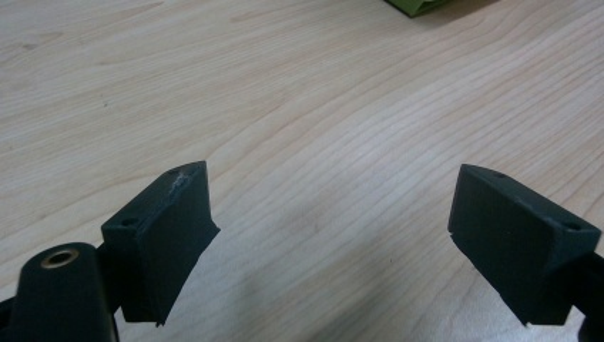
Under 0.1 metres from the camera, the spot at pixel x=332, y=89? no
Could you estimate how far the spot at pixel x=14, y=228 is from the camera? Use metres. approx. 0.135 metres
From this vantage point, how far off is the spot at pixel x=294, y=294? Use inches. approx. 4.6 inches
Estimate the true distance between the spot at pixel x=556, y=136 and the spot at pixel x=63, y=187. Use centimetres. approx. 24.4 centimetres
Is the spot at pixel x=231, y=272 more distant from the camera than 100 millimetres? yes
